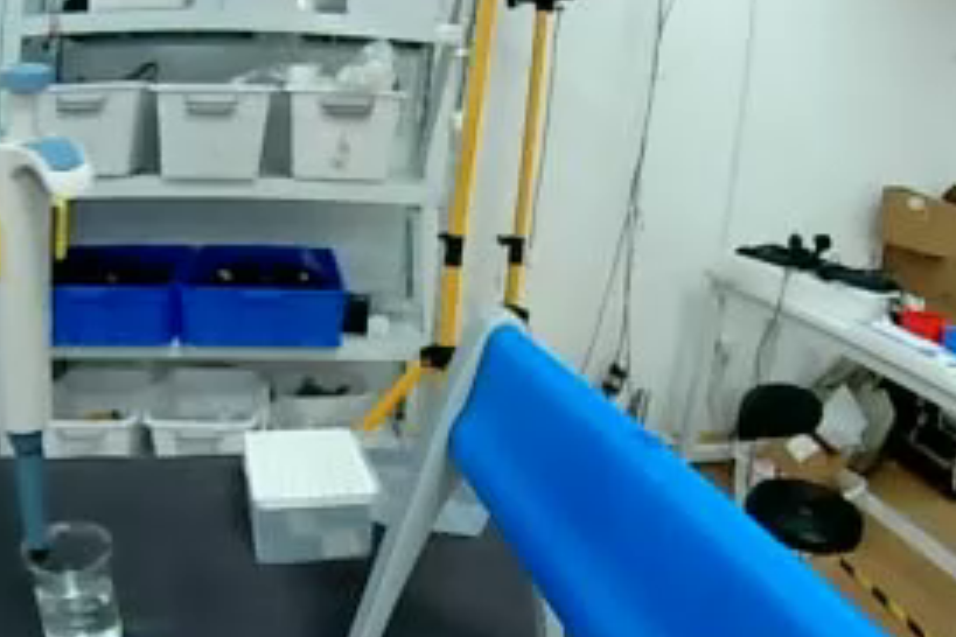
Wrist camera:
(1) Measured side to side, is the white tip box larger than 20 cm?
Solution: no
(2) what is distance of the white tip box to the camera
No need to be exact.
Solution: 60 cm
